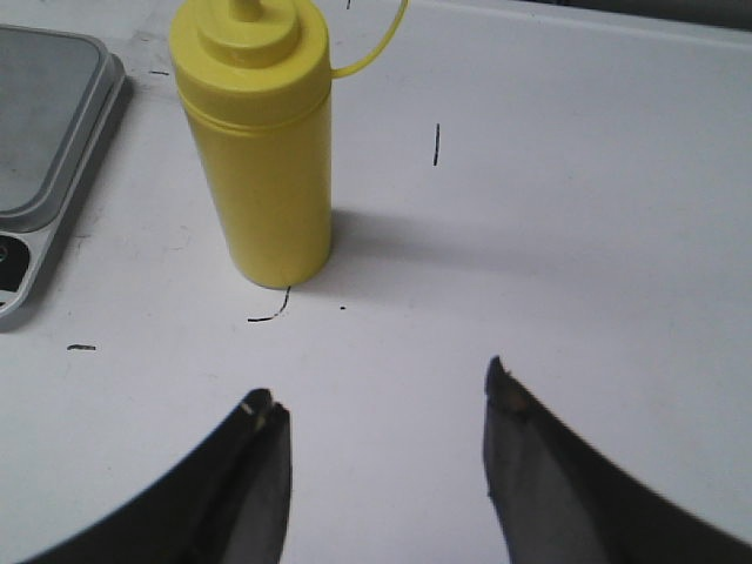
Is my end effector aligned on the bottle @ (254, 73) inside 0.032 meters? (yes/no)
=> No
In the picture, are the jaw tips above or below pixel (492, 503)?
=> Above
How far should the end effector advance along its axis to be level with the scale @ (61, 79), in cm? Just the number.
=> 28.7
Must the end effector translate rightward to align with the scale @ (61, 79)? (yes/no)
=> No
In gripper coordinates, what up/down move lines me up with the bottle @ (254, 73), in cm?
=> up 6.3
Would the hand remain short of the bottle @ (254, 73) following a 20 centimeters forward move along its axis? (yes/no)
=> No
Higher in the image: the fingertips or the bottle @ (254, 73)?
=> The bottle @ (254, 73)
